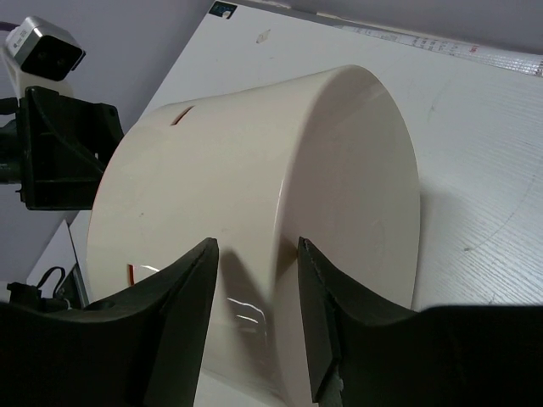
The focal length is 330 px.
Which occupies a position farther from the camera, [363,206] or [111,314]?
[363,206]

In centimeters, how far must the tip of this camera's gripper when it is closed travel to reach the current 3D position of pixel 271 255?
1.1

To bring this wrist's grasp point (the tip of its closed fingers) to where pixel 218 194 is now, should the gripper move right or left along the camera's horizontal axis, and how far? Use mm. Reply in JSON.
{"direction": "left", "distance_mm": 21}

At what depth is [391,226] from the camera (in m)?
0.24

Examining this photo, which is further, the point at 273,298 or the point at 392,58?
the point at 392,58

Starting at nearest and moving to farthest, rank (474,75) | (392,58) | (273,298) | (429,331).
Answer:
(429,331), (273,298), (474,75), (392,58)

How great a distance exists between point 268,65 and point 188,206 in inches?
18.94

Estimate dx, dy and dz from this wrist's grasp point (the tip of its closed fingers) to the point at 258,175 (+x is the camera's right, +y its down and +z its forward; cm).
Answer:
(0.0, -3.2, 0.6)

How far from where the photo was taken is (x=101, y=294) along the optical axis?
8.97 inches

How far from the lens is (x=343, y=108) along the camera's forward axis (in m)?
0.18

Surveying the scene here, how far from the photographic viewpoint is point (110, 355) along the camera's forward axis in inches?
2.09

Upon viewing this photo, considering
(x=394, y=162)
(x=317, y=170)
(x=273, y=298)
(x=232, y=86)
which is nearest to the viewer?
(x=273, y=298)

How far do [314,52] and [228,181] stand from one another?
1.444ft

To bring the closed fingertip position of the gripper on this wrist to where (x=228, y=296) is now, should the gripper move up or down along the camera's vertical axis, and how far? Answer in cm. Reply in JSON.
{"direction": "down", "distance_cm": 2.4}

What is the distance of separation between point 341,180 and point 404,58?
33.0 cm

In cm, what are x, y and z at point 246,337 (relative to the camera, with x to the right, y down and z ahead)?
(-1.2, 5.9, 15.1)

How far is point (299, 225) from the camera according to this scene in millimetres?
151

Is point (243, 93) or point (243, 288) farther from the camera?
point (243, 93)

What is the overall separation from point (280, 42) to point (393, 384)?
0.63 meters

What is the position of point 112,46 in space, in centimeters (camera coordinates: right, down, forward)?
(-37.1, -37.8, 76.4)

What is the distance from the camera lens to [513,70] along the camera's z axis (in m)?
0.34

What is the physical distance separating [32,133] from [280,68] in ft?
1.34

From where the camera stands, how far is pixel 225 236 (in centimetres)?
15.8

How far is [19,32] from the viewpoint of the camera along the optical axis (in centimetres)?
27.4

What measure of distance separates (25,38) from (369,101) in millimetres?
282

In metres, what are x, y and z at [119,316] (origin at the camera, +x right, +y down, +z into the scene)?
(-0.028, 0.020, 0.061)

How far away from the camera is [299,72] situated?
0.53 m
